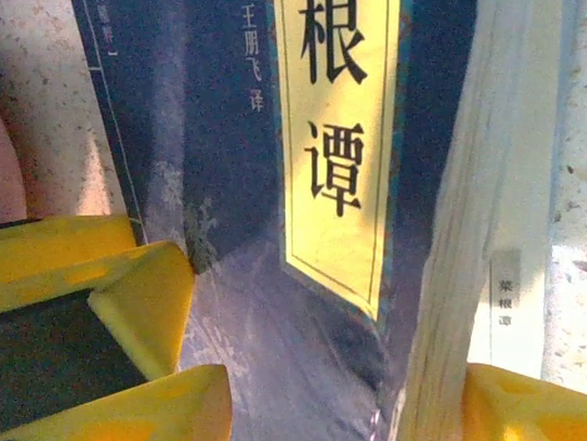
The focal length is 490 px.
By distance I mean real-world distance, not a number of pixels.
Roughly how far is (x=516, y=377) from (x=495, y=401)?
0.011 meters

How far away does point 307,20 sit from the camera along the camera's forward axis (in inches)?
4.01

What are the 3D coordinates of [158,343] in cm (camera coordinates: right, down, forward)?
(-3.3, 3.0, 12.5)

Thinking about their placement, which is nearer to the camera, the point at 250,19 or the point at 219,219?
the point at 250,19

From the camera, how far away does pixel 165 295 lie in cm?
13.7

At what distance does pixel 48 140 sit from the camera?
0.613ft

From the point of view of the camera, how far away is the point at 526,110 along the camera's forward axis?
0.102 m

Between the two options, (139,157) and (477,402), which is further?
(139,157)

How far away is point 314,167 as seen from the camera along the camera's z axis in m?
0.116

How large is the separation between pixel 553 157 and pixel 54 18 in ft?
0.503

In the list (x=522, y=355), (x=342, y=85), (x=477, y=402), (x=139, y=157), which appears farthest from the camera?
(x=139, y=157)

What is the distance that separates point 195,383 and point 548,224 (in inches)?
3.34

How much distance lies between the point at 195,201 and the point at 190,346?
6.6cm

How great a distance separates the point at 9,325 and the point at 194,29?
8.1 cm

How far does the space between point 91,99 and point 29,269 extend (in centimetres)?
5.8

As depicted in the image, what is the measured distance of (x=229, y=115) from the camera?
130 mm

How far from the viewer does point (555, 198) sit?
0.107 metres

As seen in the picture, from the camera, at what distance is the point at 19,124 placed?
191 millimetres

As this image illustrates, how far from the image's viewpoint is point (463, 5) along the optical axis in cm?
8.1

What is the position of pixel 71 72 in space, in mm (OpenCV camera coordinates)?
(-73, -49, 166)

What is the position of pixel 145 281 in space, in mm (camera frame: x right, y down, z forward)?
(-38, 16, 130)

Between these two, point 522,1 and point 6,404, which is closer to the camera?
point 522,1

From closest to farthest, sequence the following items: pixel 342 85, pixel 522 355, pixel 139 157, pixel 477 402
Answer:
1. pixel 477 402
2. pixel 342 85
3. pixel 522 355
4. pixel 139 157
